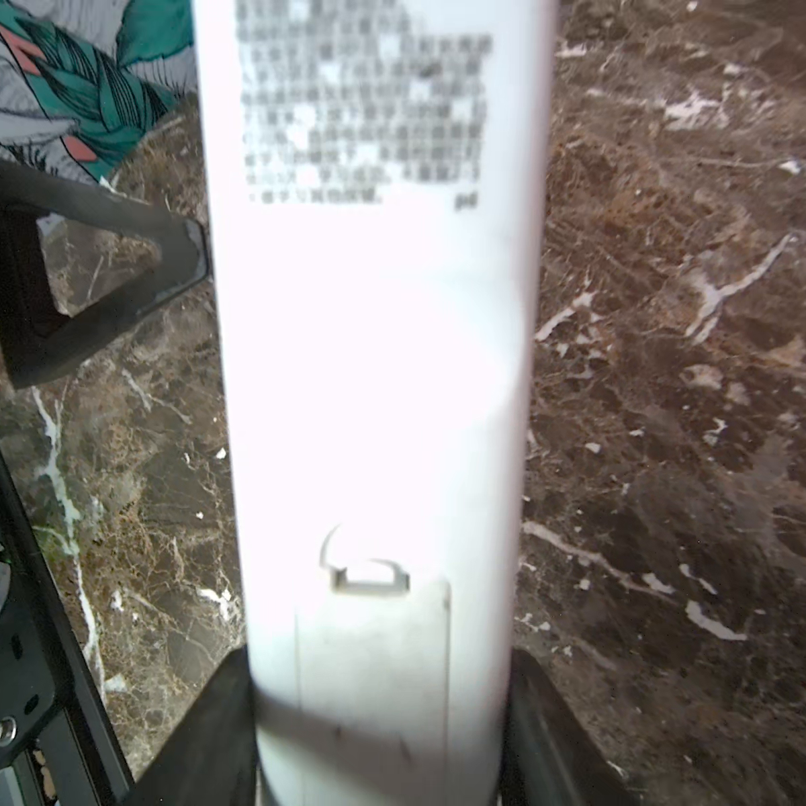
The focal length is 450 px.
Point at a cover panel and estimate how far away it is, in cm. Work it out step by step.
Location: (373, 663)
Edges: (302, 689), (447, 693)
Apparent size = sqrt((447 - 302)^2 + (693 - 689)^2) = 145 px
Actual size: about 2.4 cm
Depth = focal length * actual size / apparent size = 450 * 2.4 / 145 = 7.4 cm
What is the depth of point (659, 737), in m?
0.176
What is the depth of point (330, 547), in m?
0.069
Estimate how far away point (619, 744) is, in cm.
17.9
